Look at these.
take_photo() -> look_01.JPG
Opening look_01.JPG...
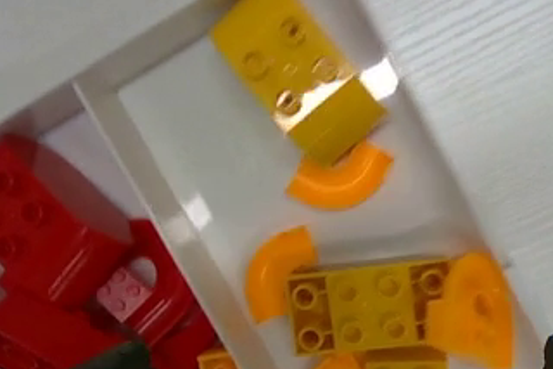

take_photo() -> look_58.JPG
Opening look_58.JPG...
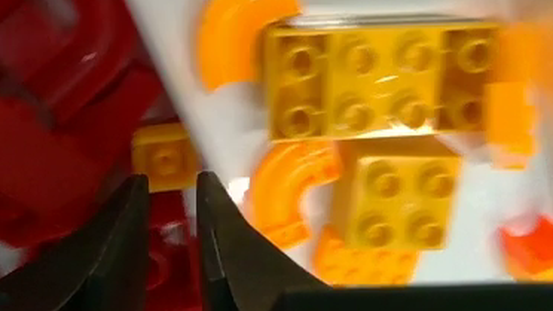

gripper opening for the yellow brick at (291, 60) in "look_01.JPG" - 0.031m
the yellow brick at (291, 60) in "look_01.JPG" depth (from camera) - 0.224m
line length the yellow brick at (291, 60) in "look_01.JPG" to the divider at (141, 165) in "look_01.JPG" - 0.076m
